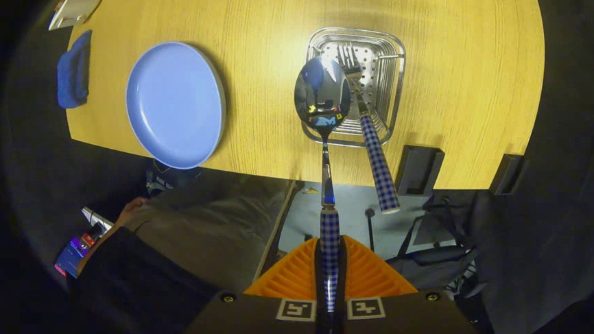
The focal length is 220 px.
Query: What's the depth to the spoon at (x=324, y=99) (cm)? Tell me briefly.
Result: About 15.0 cm.
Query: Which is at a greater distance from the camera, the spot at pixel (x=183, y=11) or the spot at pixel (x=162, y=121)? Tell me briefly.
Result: It's the spot at pixel (x=162, y=121).
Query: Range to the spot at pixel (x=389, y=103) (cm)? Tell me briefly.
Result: It's roughly 24.0 cm from the lens.
